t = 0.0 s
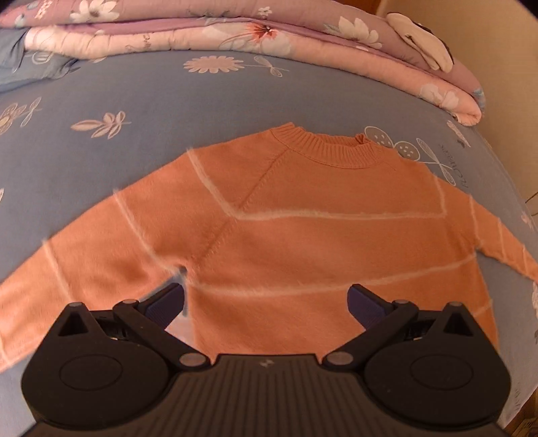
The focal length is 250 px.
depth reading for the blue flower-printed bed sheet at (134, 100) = 37.2 cm
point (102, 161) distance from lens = 29.6 cm
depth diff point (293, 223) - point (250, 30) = -22.8 cm
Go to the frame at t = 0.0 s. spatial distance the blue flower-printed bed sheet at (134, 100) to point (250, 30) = 37.8 cm
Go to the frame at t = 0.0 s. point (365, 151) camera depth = 38.3 cm
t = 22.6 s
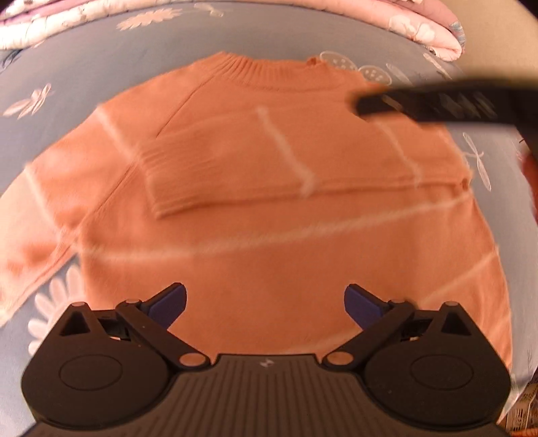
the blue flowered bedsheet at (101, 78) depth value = 26.3 cm
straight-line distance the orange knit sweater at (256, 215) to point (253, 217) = 0.3 cm
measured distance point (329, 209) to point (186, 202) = 11.9 cm
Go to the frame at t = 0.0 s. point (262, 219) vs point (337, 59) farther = point (337, 59)
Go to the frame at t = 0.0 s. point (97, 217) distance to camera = 24.2 cm
